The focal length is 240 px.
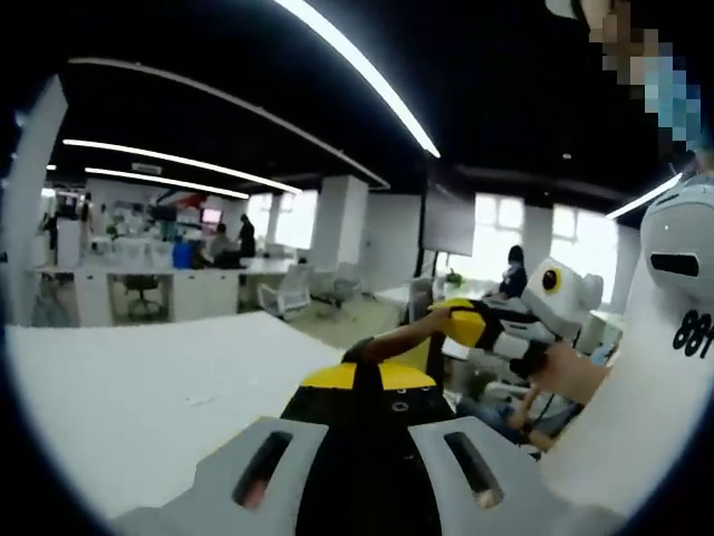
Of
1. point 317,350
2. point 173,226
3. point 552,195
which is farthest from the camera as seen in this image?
point 173,226

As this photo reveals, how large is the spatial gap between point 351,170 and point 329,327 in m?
3.10

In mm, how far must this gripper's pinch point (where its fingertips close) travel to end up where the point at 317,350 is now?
985

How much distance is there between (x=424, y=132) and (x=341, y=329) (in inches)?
109.81

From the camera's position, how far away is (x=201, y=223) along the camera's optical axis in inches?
166.18

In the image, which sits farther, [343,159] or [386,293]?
[343,159]

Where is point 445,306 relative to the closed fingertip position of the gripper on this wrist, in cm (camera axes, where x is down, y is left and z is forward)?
(-0.9, -7.6, 8.5)

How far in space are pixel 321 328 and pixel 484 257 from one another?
3.30 meters

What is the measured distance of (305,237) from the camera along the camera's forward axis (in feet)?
18.88

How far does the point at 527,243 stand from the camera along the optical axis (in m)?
3.86

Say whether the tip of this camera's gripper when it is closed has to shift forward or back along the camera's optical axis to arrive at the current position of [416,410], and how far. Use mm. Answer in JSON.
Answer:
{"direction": "back", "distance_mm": 57}

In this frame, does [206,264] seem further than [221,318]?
Yes

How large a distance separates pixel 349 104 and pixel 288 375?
2939 mm

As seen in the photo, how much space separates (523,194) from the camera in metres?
3.88

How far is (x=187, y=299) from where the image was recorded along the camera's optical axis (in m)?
1.91

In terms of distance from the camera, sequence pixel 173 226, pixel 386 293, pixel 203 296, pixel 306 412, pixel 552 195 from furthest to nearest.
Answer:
pixel 173 226 > pixel 552 195 > pixel 386 293 > pixel 203 296 > pixel 306 412

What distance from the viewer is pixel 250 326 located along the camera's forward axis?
1105 millimetres

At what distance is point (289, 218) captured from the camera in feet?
19.86

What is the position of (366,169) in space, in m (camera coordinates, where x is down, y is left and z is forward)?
(-1.790, -0.003, 4.325)

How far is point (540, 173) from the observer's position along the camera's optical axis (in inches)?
119.40

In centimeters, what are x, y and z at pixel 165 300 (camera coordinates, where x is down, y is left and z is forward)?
(46.2, 239.5, 203.9)

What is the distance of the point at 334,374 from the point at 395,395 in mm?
28

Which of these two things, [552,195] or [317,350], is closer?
[317,350]

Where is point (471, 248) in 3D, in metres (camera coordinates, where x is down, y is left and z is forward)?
(-0.074, -0.562, 1.180)

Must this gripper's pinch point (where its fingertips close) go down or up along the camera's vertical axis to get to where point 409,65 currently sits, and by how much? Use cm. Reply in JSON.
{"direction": "up", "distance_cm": 189.7}

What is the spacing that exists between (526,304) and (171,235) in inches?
251.04

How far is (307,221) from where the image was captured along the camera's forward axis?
5.79 m
